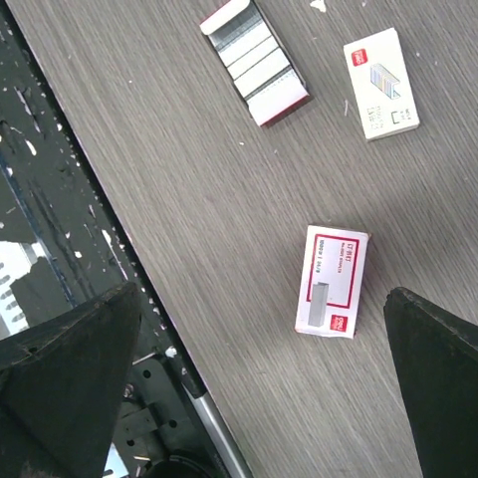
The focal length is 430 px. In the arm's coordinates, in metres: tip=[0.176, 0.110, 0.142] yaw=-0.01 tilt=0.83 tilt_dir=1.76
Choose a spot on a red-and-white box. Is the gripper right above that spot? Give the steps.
Red-and-white box: at (335, 249)
Where the gripper would land: (305, 261)
Offset right in the picture ≈ 0.018 m
Offset up in the picture ≈ 0.008 m
Picture right, in the arm's axes = (cos(yaw), sin(yaw)) = (cos(-0.01), sin(-0.01)) = (1.000, -0.010)
Picture up, in the arm's axes = (-sin(yaw), cos(yaw)) = (0.010, 1.000)
Move = offset right * picture right + offset up * picture up = 0.018 * (1.000, -0.010) + 0.008 * (0.010, 1.000) = (0.018, 0.008) m
Target = tip + move = (0.176, 0.110) + (0.018, 0.008) = (0.194, 0.118) m
Distance to move = sqrt(0.018^2 + 0.008^2) = 0.01970 m
Lined up (within 0.02 m)? 0.01970 < 0.02, so yes
